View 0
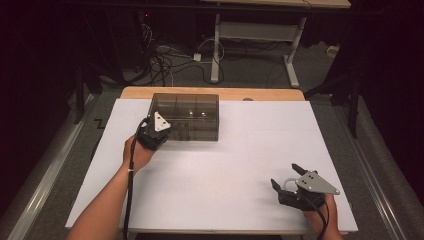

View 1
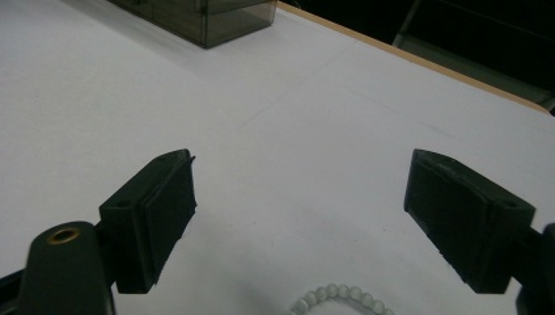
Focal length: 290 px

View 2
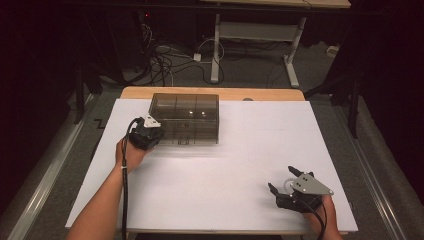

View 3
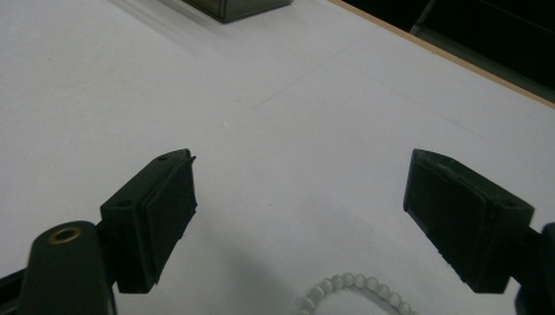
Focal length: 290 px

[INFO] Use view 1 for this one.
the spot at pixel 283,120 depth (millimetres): 238
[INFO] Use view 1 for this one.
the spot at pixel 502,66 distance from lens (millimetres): 1349
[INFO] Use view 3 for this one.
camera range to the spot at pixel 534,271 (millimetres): 63
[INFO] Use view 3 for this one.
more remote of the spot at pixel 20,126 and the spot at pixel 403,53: spot at pixel 403,53
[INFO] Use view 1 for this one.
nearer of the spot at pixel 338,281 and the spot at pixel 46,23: spot at pixel 338,281
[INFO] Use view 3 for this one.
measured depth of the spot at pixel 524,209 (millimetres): 65
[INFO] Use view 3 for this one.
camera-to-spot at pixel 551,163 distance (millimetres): 263
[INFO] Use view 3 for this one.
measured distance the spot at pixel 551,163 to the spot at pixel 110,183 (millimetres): 360
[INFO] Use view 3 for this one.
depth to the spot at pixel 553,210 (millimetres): 217
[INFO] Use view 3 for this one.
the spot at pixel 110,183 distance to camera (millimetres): 142
